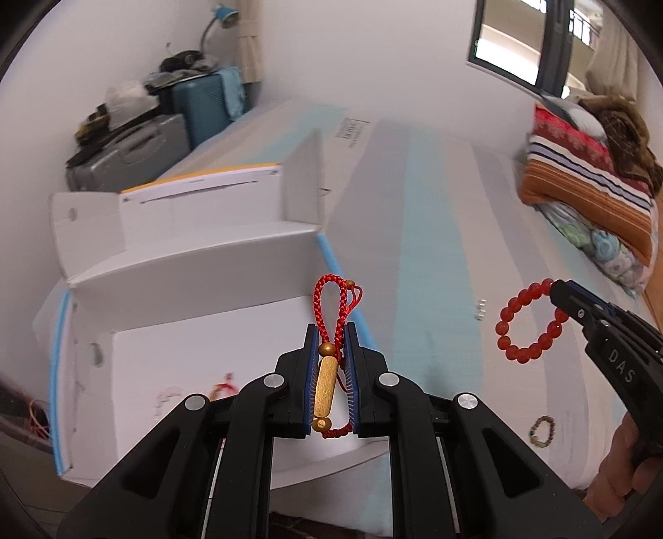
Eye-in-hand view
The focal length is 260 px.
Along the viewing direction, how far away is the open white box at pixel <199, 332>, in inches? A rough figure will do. 12 inches
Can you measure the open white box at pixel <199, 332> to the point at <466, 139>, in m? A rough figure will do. 1.23 meters
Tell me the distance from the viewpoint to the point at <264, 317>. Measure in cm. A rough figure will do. 33 centimeters
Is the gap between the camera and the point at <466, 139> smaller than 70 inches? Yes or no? yes
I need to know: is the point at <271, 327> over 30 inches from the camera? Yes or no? no
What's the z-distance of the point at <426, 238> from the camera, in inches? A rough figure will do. 19 inches
